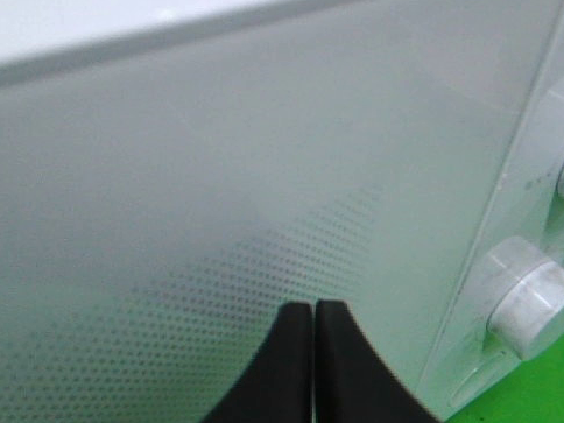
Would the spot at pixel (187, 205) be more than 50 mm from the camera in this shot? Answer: yes
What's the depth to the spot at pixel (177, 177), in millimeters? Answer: 101
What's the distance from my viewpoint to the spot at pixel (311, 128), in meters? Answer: 0.114
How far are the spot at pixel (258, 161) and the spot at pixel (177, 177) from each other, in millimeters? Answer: 17
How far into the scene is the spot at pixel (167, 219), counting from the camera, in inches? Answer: 4.1
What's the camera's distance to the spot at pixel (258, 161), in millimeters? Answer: 110
